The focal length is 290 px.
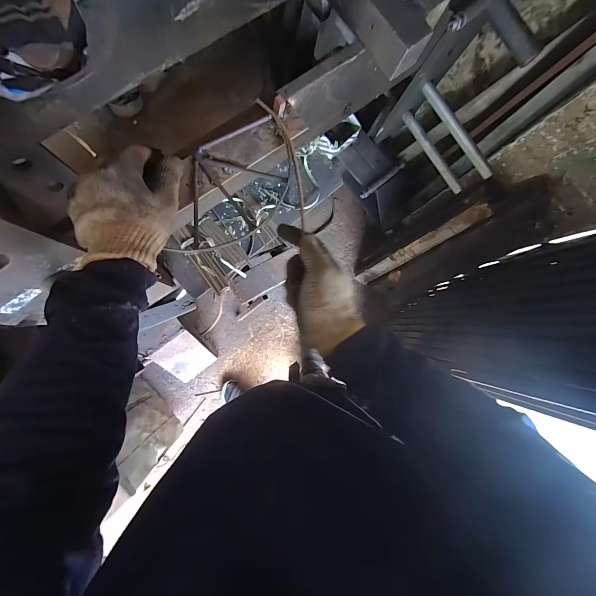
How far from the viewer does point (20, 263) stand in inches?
11.99

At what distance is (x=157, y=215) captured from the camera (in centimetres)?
30.3

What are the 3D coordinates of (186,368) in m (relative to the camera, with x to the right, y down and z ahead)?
(-0.427, 0.270, 1.127)

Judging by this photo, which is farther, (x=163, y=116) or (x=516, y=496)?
(x=163, y=116)

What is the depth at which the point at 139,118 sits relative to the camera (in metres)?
1.26

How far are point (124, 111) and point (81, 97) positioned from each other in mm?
957

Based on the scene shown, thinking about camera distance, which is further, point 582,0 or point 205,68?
point 205,68

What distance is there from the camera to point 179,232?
2.826 feet

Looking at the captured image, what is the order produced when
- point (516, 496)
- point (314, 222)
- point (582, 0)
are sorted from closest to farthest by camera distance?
point (516, 496), point (582, 0), point (314, 222)

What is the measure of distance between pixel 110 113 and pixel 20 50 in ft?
3.76

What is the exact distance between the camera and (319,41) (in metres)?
0.78

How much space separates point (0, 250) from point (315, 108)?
444 mm

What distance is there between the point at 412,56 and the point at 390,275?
890 millimetres

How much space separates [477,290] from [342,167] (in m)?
0.64

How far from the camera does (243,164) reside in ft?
1.20

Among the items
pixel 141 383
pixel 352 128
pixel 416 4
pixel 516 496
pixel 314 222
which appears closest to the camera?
pixel 516 496

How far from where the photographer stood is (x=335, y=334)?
0.31 meters

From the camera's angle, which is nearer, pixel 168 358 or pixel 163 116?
pixel 168 358

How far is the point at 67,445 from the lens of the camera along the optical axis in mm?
250

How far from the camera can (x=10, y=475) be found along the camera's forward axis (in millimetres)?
215

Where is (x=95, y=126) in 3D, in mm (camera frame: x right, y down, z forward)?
(-858, -728, 1242)

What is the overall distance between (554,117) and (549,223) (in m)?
0.27

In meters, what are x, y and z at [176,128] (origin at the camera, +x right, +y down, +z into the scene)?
(-0.547, -0.764, 1.323)
